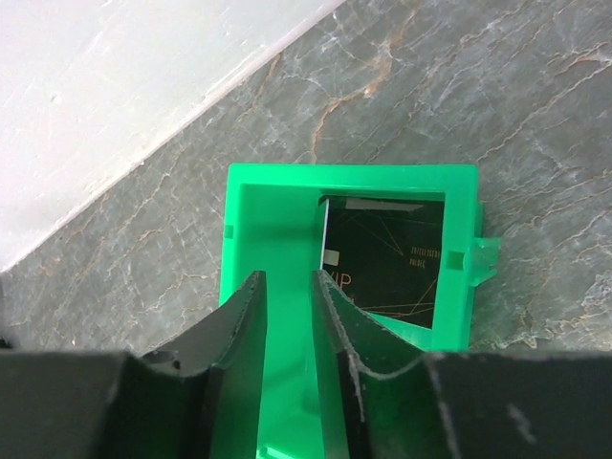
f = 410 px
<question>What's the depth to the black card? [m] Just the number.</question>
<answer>0.23</answer>
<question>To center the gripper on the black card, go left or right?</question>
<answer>right</answer>
